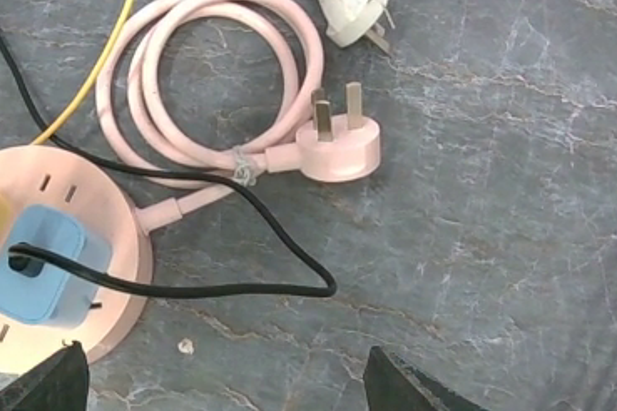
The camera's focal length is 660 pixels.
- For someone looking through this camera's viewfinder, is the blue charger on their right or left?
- Left.
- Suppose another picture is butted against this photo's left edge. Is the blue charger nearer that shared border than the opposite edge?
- Yes.
